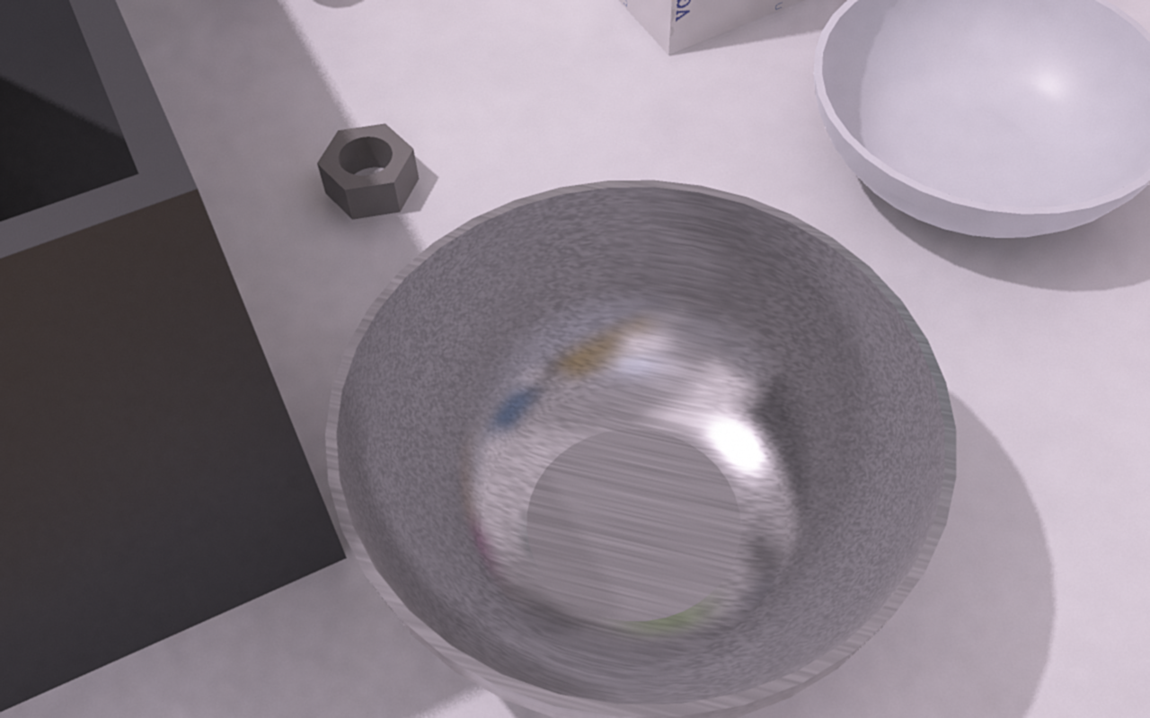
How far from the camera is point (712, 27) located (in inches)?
20.11

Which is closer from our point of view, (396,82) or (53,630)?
(53,630)

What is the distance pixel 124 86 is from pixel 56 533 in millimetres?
117

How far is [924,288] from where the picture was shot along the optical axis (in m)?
0.436

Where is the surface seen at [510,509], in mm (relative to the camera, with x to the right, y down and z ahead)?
(-21, 48, 381)

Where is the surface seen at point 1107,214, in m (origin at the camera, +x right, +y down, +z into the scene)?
(0.203, -0.055, 0.454)

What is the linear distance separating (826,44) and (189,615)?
30.2 cm

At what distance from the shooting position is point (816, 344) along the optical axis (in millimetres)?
377

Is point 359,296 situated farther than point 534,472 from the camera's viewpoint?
Yes

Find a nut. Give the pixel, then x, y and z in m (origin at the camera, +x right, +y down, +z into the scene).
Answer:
(364, 155), at (-0.083, -0.080, 0.470)

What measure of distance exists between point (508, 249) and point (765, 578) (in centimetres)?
12.9

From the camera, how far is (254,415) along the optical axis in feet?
0.992

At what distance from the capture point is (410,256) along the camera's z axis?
44.9cm

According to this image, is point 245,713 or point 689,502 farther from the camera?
point 689,502

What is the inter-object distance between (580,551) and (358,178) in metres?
0.171

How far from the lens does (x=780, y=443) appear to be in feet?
1.264

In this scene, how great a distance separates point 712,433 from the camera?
39.5 centimetres

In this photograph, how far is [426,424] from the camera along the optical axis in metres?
0.373
